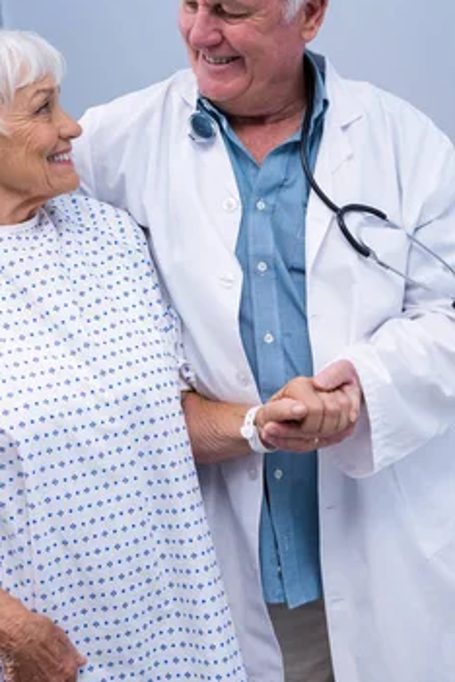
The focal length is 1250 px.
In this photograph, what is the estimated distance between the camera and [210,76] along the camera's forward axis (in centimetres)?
167

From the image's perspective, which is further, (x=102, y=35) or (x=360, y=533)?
(x=102, y=35)

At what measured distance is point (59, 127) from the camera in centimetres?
159

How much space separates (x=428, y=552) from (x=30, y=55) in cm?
84

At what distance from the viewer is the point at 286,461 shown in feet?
5.67

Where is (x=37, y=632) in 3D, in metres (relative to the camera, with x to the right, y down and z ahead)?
(-0.22, 0.34, 1.46)

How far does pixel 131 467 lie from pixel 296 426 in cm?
21

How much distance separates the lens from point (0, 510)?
57.9 inches

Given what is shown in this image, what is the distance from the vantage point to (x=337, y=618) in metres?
1.70

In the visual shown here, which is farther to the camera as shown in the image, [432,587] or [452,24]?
[452,24]

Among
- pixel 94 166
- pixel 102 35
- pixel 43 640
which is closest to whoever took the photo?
pixel 43 640

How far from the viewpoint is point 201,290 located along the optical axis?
1674mm

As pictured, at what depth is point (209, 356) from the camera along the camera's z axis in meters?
1.68

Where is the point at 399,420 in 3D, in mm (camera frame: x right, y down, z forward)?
(218, 100, 1603)

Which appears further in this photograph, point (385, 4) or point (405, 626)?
point (385, 4)

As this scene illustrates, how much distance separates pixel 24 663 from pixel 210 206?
645 mm

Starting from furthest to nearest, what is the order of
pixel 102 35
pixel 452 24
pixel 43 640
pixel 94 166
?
1. pixel 102 35
2. pixel 452 24
3. pixel 94 166
4. pixel 43 640

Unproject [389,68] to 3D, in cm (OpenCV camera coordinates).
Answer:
(42, -71, 325)

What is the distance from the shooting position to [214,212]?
1706 millimetres

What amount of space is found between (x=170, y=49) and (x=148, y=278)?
2.09 metres

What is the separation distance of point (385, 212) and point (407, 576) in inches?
19.3

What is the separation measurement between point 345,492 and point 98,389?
1.29 ft

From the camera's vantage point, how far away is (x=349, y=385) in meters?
1.58
